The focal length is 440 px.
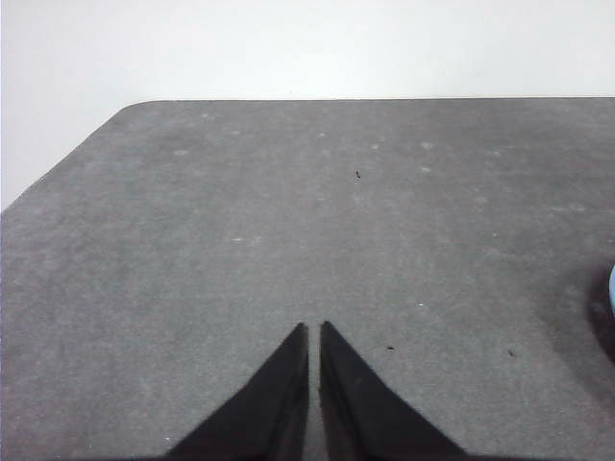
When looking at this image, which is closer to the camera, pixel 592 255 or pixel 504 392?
pixel 504 392

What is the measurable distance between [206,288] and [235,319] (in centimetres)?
4.2

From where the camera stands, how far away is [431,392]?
0.805 ft

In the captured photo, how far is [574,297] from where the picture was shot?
0.311 meters

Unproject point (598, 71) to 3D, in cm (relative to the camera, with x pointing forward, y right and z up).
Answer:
(70.6, 45.8, 25.8)

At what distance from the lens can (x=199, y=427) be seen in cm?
7.4

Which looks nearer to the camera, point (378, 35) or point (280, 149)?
point (280, 149)

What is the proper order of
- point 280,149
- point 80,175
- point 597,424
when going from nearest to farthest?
point 597,424 < point 80,175 < point 280,149

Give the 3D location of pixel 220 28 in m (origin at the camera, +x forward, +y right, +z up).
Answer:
(0.652, -0.140, 0.302)

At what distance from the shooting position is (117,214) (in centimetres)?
41.3

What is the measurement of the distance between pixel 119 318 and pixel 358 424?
265mm

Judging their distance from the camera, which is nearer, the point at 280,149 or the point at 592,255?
the point at 592,255

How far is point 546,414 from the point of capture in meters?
0.233

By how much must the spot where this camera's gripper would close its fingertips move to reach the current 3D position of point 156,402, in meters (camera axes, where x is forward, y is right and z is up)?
(0.118, -0.088, -0.065)

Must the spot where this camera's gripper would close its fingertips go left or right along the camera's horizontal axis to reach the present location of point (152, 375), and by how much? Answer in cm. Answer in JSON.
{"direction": "left", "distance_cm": 9.6}

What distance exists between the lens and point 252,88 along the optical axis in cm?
70.0

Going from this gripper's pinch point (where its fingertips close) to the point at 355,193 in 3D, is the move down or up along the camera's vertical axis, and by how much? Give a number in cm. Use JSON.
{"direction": "up", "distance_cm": 6.8}

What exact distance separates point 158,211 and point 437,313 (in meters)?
0.272

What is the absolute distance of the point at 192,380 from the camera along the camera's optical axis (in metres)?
0.254

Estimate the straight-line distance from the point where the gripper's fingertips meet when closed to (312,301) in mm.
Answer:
187

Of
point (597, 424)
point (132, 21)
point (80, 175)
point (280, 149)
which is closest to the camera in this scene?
point (597, 424)

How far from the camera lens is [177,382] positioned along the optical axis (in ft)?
0.829

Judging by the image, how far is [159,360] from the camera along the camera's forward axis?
26.6 centimetres

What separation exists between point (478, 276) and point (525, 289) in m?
0.033

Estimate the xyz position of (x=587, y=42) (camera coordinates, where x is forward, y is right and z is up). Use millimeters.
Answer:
(680, 425, 294)

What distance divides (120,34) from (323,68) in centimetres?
30.6

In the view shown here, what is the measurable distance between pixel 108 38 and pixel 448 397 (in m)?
0.675
